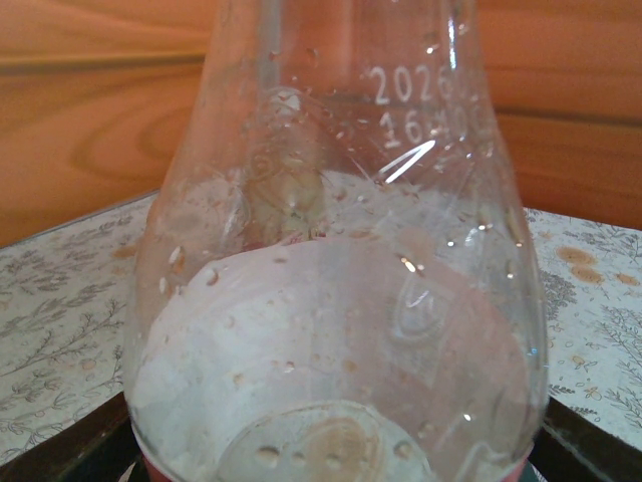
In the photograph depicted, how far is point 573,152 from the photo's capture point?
1.788ft

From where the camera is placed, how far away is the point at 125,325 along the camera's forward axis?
0.321m

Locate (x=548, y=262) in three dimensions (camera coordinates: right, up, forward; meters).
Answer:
(0.248, -0.025, 0.426)

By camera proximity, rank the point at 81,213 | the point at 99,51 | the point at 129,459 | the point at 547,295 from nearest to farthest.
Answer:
the point at 129,459
the point at 547,295
the point at 99,51
the point at 81,213

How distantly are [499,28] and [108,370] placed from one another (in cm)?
60.6

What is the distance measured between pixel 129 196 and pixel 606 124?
69.2 centimetres

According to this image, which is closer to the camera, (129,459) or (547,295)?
(129,459)

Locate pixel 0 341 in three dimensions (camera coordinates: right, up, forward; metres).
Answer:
(-0.253, -0.080, 0.305)

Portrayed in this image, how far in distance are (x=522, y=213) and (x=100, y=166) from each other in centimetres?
59.6

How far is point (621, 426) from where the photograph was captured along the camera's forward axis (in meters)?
0.247

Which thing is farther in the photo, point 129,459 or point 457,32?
point 457,32

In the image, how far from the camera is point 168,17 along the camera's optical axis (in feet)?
1.880

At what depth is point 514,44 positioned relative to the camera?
53.0cm

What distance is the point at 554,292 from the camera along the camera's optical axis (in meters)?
0.377

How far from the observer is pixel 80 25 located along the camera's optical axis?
48.1 centimetres

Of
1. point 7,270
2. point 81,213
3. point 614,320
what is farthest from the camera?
point 81,213

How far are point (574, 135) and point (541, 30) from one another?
0.146 meters

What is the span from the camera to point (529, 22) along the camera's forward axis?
1.680ft

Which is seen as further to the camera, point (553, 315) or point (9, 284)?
point (9, 284)

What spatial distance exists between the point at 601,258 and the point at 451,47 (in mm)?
335

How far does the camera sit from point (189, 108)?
0.658 m

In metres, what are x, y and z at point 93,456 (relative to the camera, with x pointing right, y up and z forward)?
(-0.037, -0.035, 0.062)

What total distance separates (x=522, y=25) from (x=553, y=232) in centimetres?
27.9
